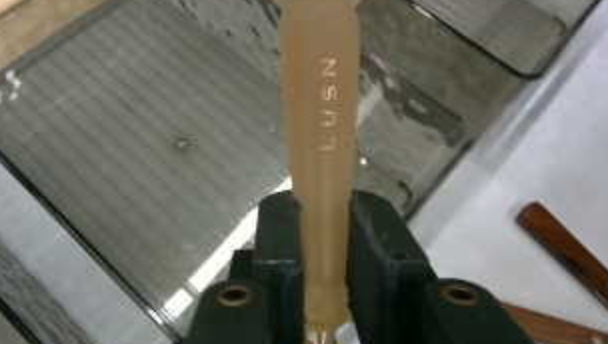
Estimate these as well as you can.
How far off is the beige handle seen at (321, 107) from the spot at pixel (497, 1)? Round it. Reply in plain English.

Straight-line distance, the spot at pixel (497, 1) to the beige handle seen at (321, 107): 33 centimeters.

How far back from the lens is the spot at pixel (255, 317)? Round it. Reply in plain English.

From the viewpoint of this photo, the spot at pixel (255, 317) is 6 centimeters away.

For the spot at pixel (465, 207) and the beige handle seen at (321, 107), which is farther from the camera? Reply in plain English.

Between the spot at pixel (465, 207) and the beige handle seen at (321, 107), the one lying at greater depth is the spot at pixel (465, 207).

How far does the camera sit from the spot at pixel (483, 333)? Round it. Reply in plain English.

Looking through the camera, the spot at pixel (483, 333) is about 6 centimeters away.

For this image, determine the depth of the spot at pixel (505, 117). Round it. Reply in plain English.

The spot at pixel (505, 117) sits 30 centimeters from the camera.

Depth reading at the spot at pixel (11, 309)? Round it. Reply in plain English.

The distance from the camera to the spot at pixel (11, 309) is 15 centimeters.

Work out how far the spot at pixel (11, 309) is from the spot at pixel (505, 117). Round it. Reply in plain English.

The direct distance between the spot at pixel (11, 309) and the spot at pixel (505, 117) works out to 30 centimeters.

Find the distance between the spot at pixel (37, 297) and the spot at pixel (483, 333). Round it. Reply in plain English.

The direct distance between the spot at pixel (37, 297) and the spot at pixel (483, 333) works out to 21 centimeters.

